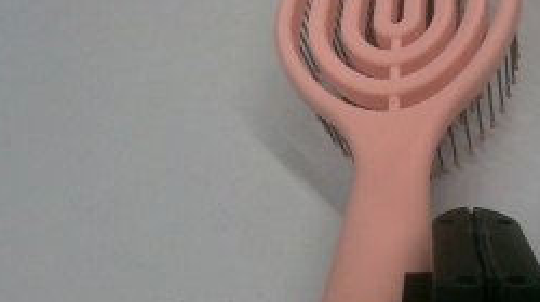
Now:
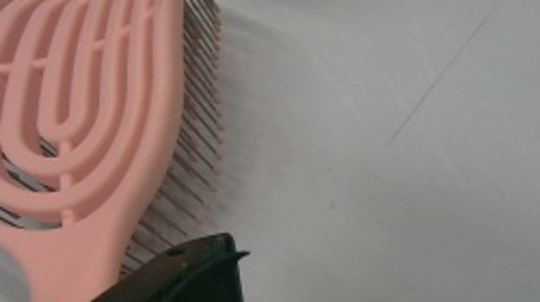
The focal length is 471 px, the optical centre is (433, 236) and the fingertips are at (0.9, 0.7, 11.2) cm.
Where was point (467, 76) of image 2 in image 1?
out of view
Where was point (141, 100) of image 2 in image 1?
[482, 13]
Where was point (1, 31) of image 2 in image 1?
out of view
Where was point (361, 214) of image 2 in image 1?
out of view
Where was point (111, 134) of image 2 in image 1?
[445, 39]
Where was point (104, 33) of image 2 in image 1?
out of view
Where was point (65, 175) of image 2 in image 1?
[395, 67]
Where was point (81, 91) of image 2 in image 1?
out of view
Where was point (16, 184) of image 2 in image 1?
[349, 66]
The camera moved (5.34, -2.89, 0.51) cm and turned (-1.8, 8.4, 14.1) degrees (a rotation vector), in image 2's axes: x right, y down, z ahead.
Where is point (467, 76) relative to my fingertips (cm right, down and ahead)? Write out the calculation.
Match in image 1: out of view, so can't triangulate
Estimated depth ~ 17.2 cm
Right of the camera = (x - centre x) * depth / focal length = (467 - 433) * 17.2 / 471 = 1.2 cm
Down from the camera = (y - centre y) * depth / focal length = (76 - 236) * 17.2 / 471 = -5.8 cm
From the fingertips = (right, down, depth) - fingertips = (1.2, -5.8, 17.2) - (0.9, 0.7, 11.2) = (0.3, -6.5, 6.0) cm
If I closed now, would that point be between the fingertips? no
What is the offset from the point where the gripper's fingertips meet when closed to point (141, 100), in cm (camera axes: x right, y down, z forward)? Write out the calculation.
Match in image 1: (482, 13)
Lens distortion: small
With the camera's turn undone = (482, 13) rotated by (1.8, -8.4, -14.1) degrees = (355, -3)
Parallax in x = 355 - 141 = 214 px
Pixels from centre = 355 - 433 = -78 px
Depth = (focal length * move right - pixels from centre * move ahead) / parallax = (471 * 5.34 - (-78) * 0.51) / 214 = (2515.14 - (-39.78)) / 214 = 2554.92 / 214 = 11.9 cm
Right of the camera = (x - centre x) * depth / focal length = (141 - 433) * 11.9 / 471 = -7.4 cm
Down from the camera = (y - centre y) * depth / focal length = (100 - 236) * 11.9 / 471 = -3.4 cm
From the fingertips = (right, down, depth) - fingertips = (-7.4, -3.4, 11.9) - (0.9, 0.7, 11.2) = (-8.3, -4.1, 0.7) cm
If I closed now, would that point be between the fingertips? no
